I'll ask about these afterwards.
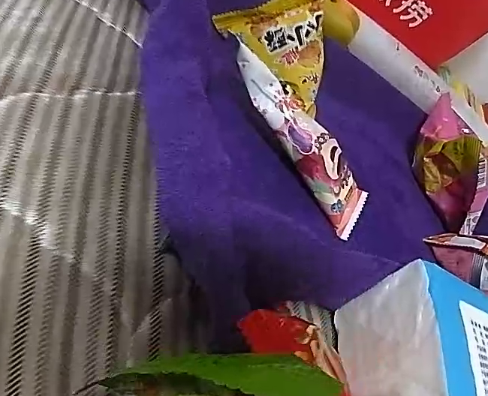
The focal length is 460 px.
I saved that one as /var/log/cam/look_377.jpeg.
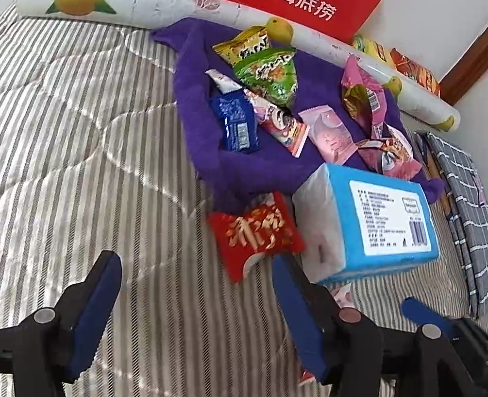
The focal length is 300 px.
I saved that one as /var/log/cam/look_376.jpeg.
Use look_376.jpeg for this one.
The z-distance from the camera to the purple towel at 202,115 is 23.0 cm.
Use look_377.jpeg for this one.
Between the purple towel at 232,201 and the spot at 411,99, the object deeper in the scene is the spot at 411,99.
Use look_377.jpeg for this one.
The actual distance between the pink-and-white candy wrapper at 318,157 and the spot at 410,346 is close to 10.7 cm.
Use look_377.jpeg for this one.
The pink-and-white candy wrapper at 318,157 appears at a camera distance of 23.6 cm.
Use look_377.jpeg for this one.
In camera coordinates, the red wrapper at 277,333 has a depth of 15.3 cm.
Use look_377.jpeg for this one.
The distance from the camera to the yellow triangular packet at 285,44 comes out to 27.0 cm.
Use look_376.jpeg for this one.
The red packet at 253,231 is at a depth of 22.2 cm.
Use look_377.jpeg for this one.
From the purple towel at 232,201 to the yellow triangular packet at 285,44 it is 15.5 cm.
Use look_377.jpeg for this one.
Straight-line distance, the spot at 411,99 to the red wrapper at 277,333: 29.8 cm.
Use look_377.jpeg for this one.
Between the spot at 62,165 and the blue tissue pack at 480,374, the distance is 18.8 cm.
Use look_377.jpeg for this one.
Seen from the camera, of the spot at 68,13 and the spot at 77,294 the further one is the spot at 68,13.
